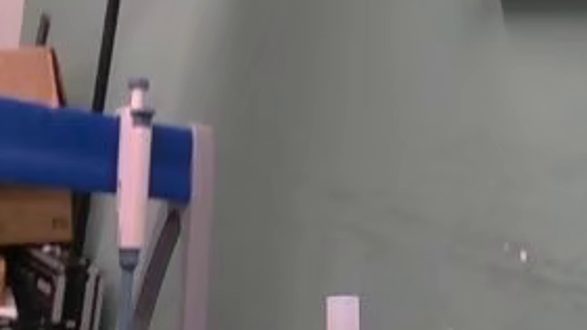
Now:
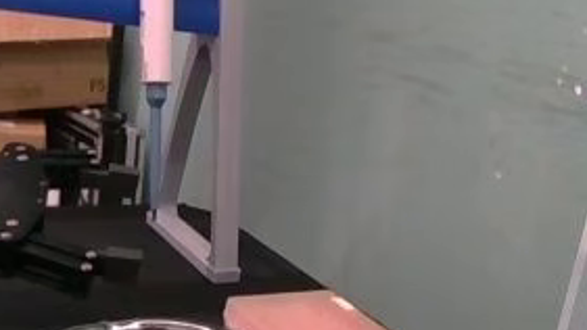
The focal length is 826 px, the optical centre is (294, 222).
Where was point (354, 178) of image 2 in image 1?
[311, 328]
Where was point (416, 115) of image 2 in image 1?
[372, 271]
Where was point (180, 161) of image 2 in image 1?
[146, 316]
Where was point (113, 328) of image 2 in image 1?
out of view
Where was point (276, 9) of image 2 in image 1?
[239, 162]
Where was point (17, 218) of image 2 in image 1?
out of view
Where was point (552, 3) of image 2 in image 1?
[497, 174]
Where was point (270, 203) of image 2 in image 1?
out of view
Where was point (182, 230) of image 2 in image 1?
out of view
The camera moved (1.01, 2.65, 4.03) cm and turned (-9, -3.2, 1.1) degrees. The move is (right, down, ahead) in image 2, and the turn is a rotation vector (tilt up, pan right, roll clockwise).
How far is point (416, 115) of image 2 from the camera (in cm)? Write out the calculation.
In image 1: (372, 271)
Lens distortion: small
Without the rotation = (372, 271) rotated by (9, 3.2, -1.1) degrees = (419, 139)
Disparity in y = 139 - 115 = 24 px
Pixels from centre = 139 - 222 = -83 px
Depth = (focal length × move down - pixels from centre × move ahead) / disparity = (826 × 2.65 - (-83) × 4.03) / 24 = (2188.9 - (-334.49)) / 24 = 2523.39 / 24 = 105.1 cm
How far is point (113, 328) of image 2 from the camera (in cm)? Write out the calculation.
In image 1: out of view, so can't triangulate
Estimated depth ≈ 32.2 cm
